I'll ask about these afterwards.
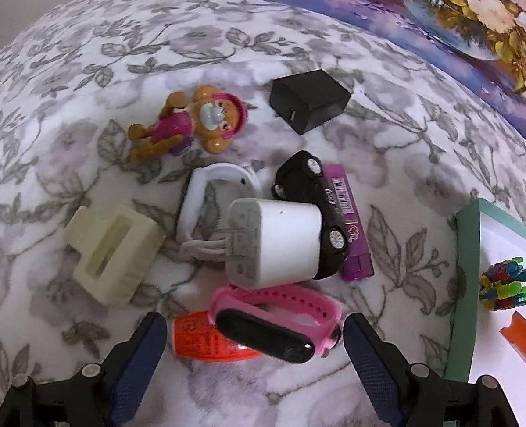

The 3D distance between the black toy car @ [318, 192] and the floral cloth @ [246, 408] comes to 13cm.
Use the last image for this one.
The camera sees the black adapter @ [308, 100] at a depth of 18cm.
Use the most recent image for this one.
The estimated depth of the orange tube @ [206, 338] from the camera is 12cm.
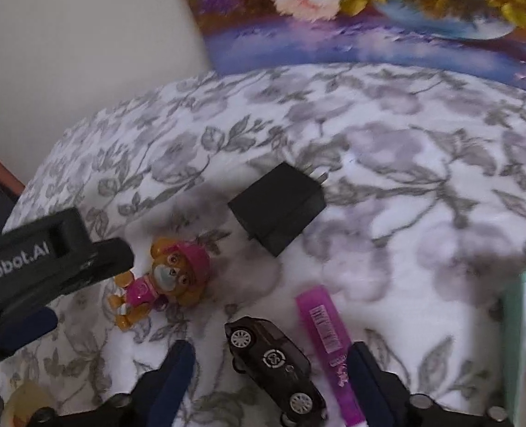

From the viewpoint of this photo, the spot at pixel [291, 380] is 11cm away.
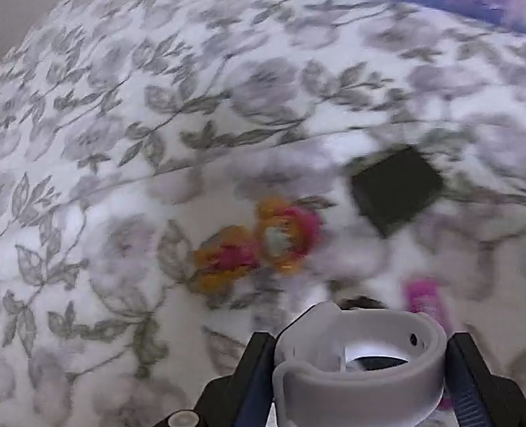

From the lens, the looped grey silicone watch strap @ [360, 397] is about 10cm away.
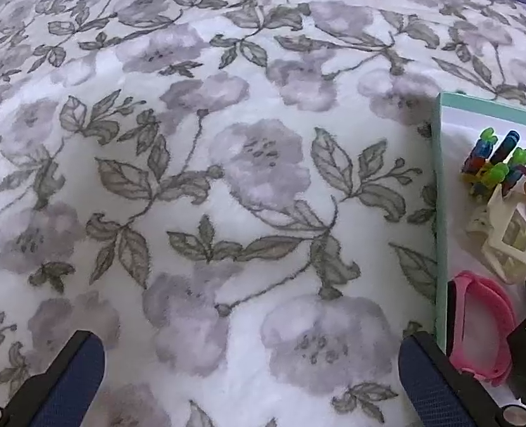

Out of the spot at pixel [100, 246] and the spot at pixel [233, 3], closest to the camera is the spot at pixel [100, 246].
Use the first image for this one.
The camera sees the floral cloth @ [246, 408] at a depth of 12cm.
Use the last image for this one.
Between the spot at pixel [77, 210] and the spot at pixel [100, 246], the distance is 4cm.
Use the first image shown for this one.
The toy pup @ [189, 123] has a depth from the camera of 16cm.
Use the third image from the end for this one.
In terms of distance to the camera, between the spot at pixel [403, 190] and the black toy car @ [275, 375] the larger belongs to the spot at pixel [403, 190].
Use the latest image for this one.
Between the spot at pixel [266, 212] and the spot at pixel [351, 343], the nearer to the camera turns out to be the spot at pixel [351, 343].
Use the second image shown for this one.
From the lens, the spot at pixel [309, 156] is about 21cm away.
